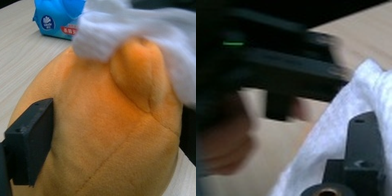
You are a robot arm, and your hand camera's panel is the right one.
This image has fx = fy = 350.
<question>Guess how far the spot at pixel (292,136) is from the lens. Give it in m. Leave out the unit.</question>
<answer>0.336</answer>
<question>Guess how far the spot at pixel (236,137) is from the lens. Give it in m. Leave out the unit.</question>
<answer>0.201</answer>
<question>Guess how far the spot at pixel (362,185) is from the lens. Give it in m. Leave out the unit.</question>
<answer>0.071</answer>
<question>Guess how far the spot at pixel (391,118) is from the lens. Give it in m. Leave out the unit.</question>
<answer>0.087</answer>
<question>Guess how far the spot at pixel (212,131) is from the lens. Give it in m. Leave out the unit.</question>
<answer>0.195</answer>
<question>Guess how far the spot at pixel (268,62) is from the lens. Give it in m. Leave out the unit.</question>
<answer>0.171</answer>
